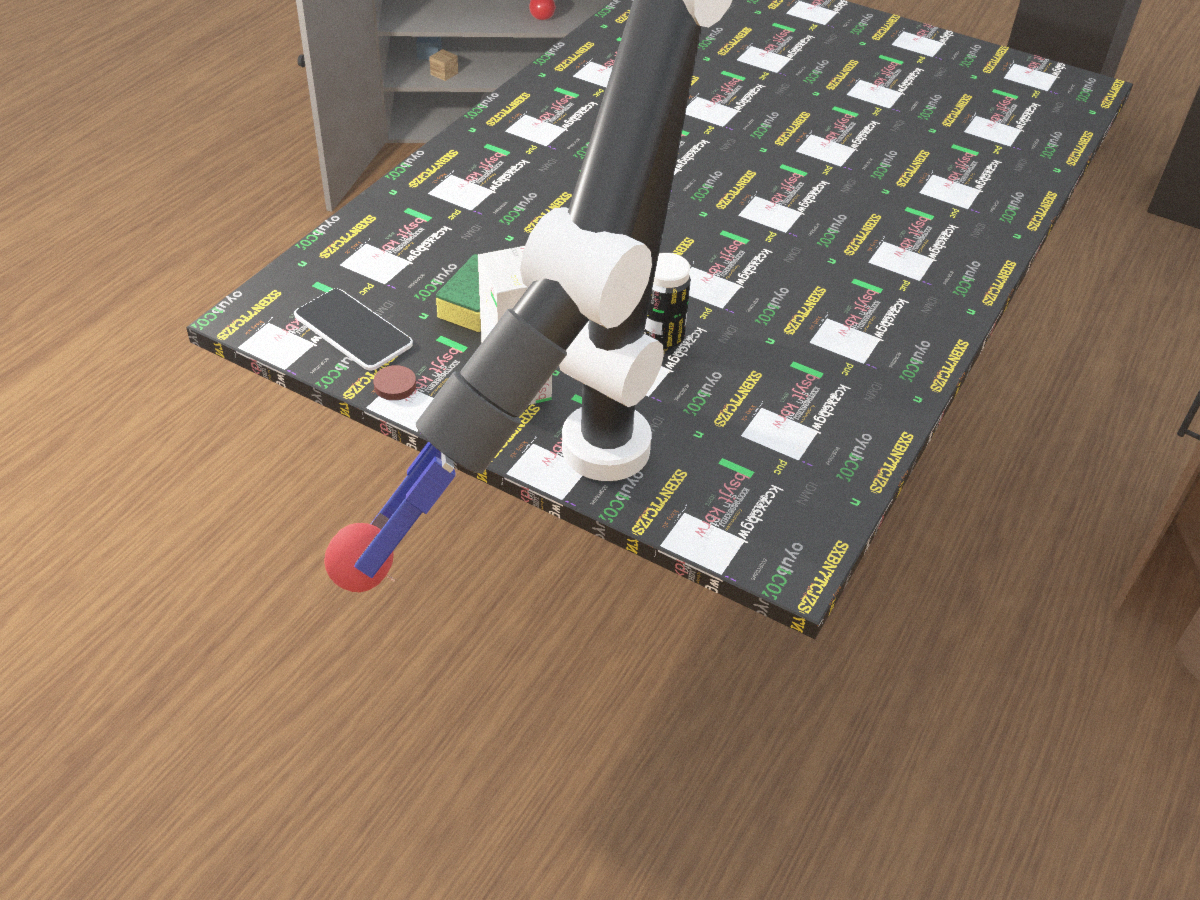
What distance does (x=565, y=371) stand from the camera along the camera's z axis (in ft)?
4.637

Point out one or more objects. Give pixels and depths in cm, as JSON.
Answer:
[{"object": "phone", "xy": [353, 329], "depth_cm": 164.5}]

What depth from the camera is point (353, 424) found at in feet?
8.084

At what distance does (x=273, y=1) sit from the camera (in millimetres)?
3662

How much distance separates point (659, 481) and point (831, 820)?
0.731 meters

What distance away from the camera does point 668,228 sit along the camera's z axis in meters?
1.839

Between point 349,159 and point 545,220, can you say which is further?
point 349,159

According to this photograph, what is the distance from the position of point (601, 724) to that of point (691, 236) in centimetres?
78.4

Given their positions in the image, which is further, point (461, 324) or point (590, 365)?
point (461, 324)

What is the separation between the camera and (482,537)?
2.275 meters

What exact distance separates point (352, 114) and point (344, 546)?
2.023 meters

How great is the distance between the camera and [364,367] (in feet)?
5.255

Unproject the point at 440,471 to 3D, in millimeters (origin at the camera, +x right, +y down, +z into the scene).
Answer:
(-140, 19, 1105)

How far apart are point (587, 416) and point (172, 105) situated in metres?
2.272

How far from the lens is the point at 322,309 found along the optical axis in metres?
1.671

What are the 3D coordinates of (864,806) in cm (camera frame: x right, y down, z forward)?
(40.6, 54.8, 192.8)

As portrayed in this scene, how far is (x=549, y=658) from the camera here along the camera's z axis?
2.097 meters

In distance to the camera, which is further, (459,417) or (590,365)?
(590,365)
